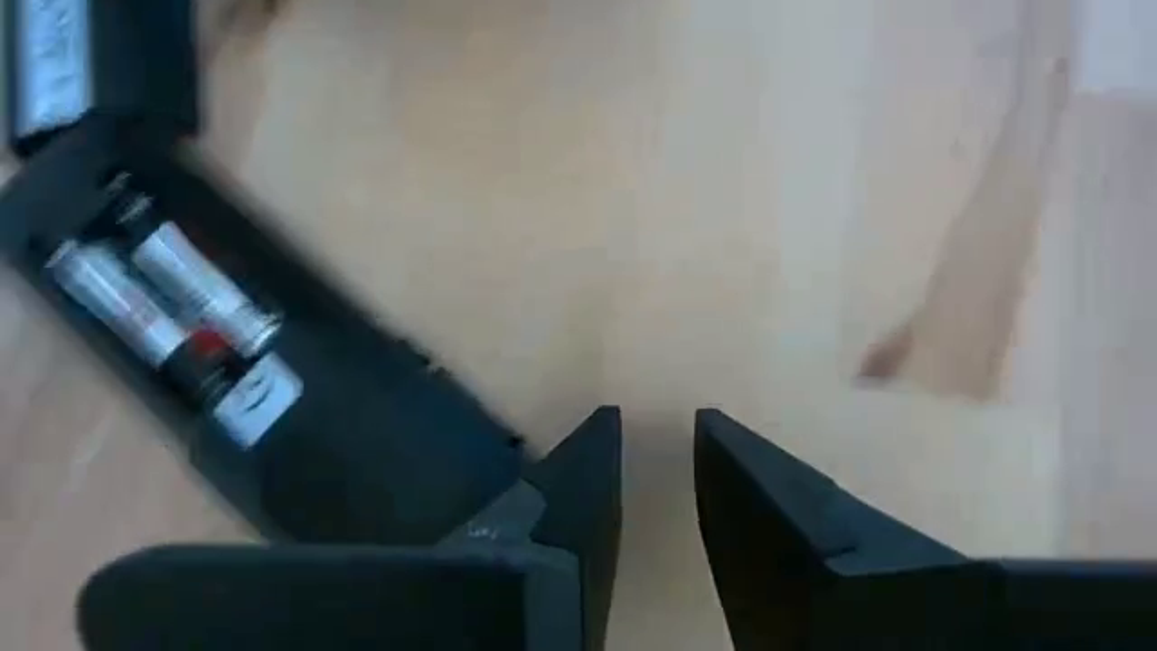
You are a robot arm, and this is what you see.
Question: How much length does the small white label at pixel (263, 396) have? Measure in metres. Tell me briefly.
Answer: The object referred to as the small white label at pixel (263, 396) is roughly 0.015m long.

